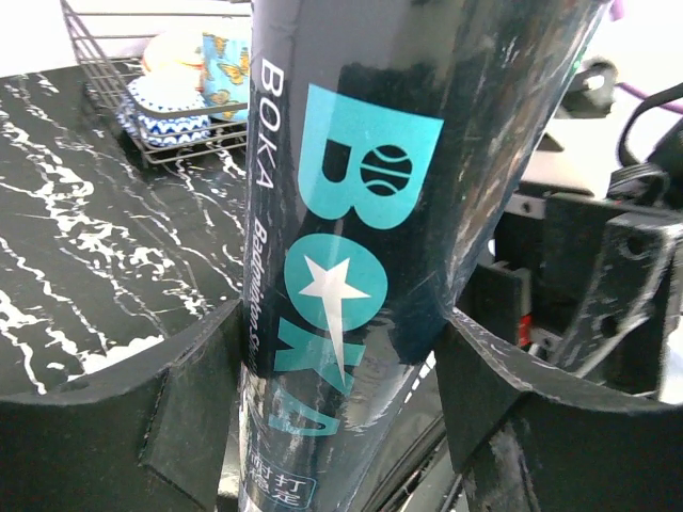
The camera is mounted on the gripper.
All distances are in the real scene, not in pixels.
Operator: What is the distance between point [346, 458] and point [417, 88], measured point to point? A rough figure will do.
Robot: 120 mm
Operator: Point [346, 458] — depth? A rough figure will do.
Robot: 140 mm
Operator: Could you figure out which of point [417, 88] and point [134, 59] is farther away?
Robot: point [134, 59]
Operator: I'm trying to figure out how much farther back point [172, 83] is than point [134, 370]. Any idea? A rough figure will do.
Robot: 441 mm
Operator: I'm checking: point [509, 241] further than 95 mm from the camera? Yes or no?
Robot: yes
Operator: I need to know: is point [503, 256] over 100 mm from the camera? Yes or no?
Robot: yes
